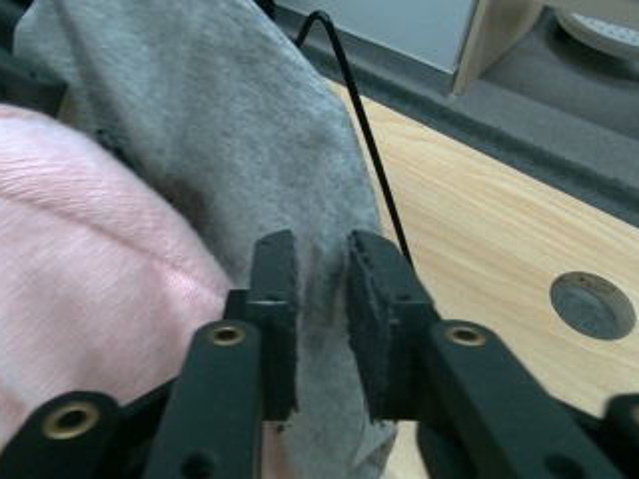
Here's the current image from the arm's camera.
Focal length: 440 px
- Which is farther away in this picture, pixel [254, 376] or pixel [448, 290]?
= pixel [448, 290]
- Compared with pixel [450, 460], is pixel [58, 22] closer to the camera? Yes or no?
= no
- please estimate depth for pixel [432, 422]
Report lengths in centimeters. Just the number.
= 7.3
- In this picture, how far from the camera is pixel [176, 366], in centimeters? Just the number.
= 9.1
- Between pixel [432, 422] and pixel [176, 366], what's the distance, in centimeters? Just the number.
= 5.3
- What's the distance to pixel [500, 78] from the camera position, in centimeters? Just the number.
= 148.3
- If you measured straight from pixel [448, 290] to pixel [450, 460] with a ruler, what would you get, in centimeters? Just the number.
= 23.9
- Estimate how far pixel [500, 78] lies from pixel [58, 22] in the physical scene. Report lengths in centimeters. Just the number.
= 157.2
